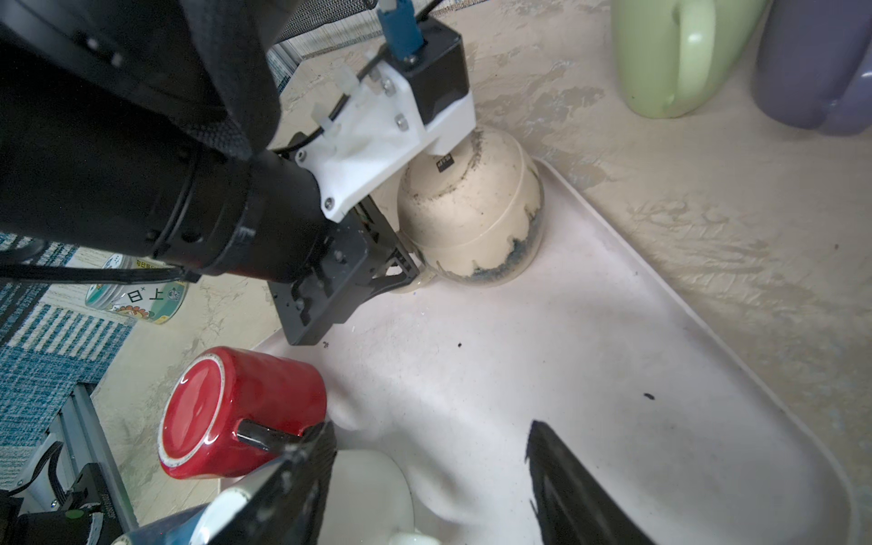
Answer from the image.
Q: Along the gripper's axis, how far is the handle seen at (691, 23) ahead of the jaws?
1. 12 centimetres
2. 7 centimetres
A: 1
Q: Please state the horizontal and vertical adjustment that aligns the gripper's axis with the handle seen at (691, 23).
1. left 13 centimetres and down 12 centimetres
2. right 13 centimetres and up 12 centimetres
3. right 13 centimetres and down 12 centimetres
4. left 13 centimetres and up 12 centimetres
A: 2
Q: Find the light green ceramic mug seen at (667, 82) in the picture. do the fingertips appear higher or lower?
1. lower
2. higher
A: 1
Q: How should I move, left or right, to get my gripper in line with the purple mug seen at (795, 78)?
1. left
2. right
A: 2
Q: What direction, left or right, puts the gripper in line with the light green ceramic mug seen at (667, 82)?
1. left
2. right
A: 2
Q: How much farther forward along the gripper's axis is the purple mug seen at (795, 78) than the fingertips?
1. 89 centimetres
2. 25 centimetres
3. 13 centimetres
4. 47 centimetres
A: 3
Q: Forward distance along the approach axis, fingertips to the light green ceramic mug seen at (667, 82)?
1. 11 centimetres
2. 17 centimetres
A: 2
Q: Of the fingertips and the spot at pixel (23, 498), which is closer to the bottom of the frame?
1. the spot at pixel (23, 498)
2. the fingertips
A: 1
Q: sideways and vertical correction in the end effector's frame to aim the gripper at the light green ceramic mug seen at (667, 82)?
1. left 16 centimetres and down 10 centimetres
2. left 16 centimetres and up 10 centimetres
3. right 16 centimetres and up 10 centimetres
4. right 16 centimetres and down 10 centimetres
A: 3
